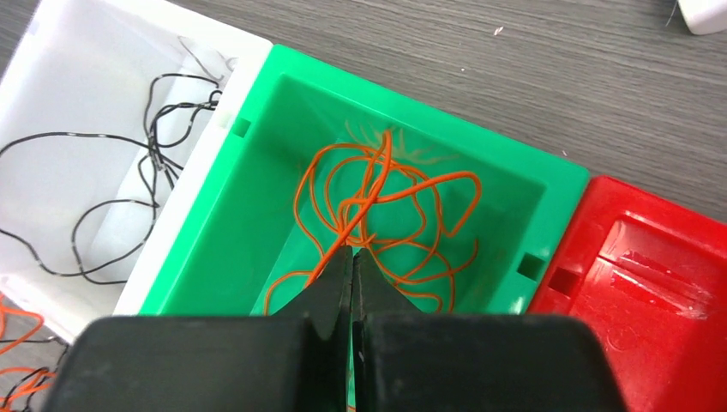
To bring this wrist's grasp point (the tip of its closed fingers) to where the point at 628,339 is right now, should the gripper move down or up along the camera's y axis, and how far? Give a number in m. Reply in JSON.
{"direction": "down", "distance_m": 0.042}

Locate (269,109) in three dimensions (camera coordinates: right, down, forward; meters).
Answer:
(-0.034, -0.038, 0.140)

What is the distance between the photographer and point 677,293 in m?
0.166

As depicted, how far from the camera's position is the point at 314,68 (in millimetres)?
136

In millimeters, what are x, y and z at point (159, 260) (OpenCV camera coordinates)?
(-77, 19, 142)

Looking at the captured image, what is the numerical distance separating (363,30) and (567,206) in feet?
0.528

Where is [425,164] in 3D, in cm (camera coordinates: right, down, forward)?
(2.8, -1.9, 15.6)

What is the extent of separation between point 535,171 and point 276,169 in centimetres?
10.3

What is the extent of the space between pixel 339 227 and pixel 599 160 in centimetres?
13.6

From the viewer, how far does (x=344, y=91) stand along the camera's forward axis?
0.132 metres

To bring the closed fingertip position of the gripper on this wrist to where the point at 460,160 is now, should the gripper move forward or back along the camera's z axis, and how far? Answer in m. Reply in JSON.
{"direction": "back", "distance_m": 0.018}

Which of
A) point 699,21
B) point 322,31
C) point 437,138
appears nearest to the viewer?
point 437,138

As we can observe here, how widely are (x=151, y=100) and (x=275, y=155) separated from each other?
4.72 inches

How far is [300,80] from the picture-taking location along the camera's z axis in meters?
0.136

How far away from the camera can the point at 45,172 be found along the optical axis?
18.4cm

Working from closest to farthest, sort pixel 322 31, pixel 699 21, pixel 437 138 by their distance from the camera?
1. pixel 437 138
2. pixel 699 21
3. pixel 322 31

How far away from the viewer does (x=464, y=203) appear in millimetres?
187

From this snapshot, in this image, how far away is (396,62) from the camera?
0.212 m

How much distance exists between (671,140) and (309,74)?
6.94 inches

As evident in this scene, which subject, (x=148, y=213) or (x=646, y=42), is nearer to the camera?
(x=646, y=42)

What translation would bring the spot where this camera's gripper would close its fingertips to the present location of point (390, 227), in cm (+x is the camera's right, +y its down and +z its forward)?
(2.0, -0.9, 4.7)

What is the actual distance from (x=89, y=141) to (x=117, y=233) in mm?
63

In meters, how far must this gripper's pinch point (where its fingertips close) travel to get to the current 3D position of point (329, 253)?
0.048

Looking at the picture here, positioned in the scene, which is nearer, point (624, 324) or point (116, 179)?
point (624, 324)

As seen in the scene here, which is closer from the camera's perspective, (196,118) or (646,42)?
(646,42)

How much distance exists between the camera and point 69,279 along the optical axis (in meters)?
0.214

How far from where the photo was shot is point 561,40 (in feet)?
0.637
